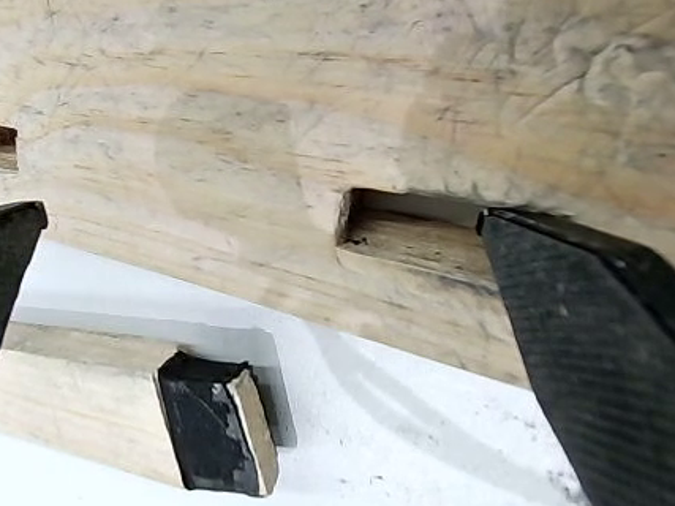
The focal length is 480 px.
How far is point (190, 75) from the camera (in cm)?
10.8
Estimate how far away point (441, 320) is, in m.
0.094
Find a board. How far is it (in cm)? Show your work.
Location: (78, 392)
Endpoints: (118, 467), (156, 341)
Size in pixels = sqrt((156 - 118)^2 + (467 - 341)^2) = 132 px
Physical size: about 3.8 cm
Depth = focal length * physical size / size in pixels = 480 * 3.8 / 132 = 13.8 cm
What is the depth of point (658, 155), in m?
0.077
